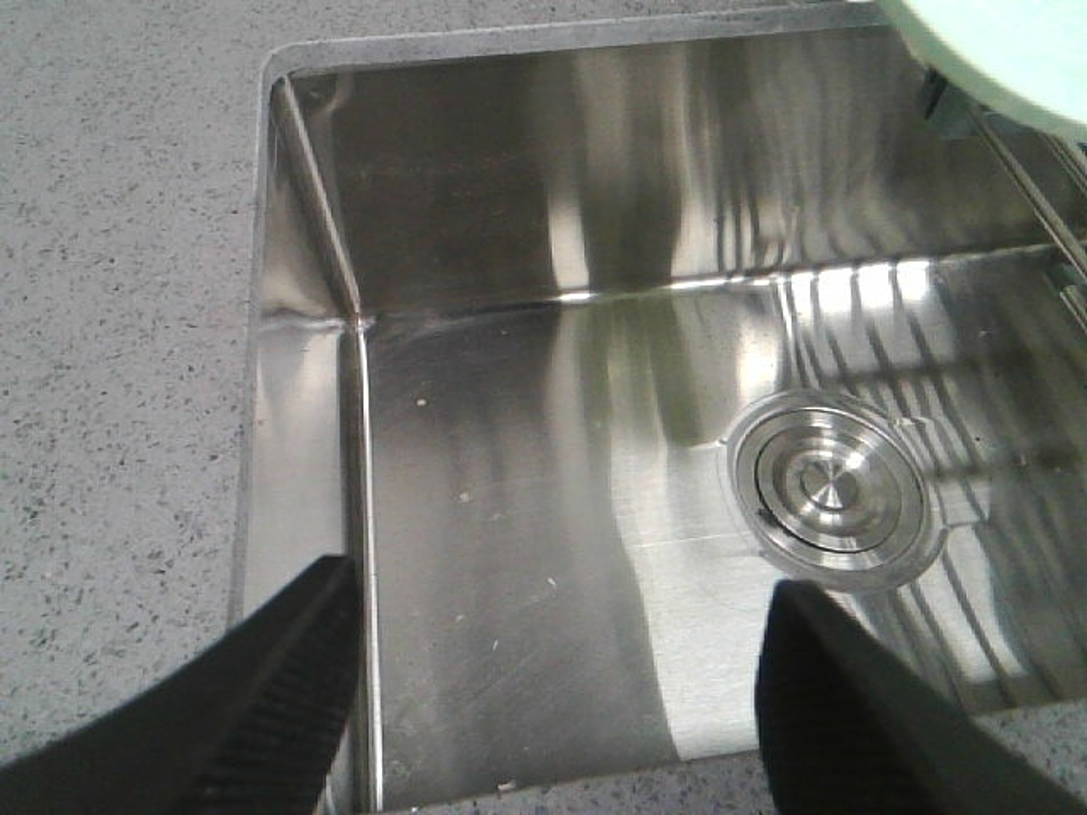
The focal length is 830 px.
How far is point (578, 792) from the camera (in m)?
0.237
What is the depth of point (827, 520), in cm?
49.3
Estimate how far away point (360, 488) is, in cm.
48.0
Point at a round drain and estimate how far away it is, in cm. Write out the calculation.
Location: (827, 484)
Opposite edges: (740, 499), (922, 481)
Span in the image = √((922 − 740)² + (499 − 481)²) = 183 px
True span ≈ 11.4 cm
Depth = focal length × true span ÷ span in the image = 830 × 11.4 ÷ 183 = 51.7 cm
